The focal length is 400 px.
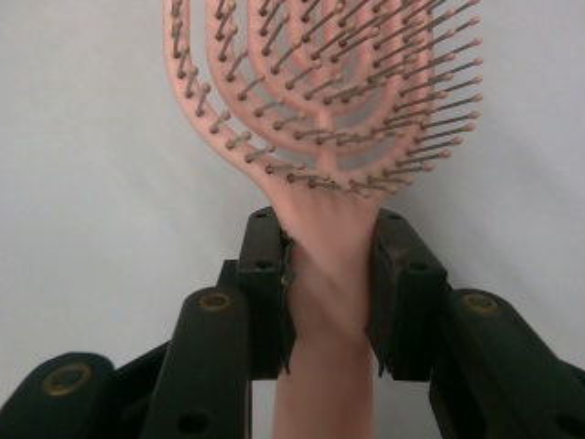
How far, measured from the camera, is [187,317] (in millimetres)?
65

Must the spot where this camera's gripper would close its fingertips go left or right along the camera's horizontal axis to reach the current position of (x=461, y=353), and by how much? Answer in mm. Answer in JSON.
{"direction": "right", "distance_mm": 20}

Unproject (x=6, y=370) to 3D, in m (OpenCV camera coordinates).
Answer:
(-0.104, 0.055, 0.141)

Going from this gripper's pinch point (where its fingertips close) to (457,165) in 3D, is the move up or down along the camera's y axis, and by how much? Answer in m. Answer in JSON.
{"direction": "up", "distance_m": 0.027}

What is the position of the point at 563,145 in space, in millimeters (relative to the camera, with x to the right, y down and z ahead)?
(104, -29, 154)

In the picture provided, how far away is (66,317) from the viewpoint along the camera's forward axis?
0.471 feet

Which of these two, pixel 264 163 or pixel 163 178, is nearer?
pixel 264 163

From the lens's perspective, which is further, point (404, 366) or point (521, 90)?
point (521, 90)

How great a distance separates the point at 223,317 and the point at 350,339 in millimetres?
32

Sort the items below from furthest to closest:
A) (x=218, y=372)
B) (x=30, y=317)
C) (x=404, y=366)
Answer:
(x=30, y=317)
(x=404, y=366)
(x=218, y=372)

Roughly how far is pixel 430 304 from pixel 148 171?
4.68 inches

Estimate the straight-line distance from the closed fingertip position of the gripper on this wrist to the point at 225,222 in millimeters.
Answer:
49

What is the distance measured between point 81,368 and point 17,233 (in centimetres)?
12.0

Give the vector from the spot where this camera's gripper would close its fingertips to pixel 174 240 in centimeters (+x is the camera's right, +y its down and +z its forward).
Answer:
(-5.1, 0.1, 3.6)

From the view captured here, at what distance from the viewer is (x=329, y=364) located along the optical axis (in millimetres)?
83

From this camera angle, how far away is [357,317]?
0.281ft

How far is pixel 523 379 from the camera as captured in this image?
0.052 meters

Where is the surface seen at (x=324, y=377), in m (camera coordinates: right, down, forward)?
(0.007, 0.033, 0.083)

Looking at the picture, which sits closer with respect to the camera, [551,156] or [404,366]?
[404,366]

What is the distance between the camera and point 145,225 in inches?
5.88

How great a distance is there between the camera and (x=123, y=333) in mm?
143

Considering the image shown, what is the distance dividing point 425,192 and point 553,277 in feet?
0.179

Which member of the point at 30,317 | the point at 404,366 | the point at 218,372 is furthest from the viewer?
the point at 30,317

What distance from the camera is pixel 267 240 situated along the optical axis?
8.2 centimetres

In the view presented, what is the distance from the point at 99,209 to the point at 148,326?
4.9cm

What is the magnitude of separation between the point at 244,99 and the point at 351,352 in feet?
0.186

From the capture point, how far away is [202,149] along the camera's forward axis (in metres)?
0.154
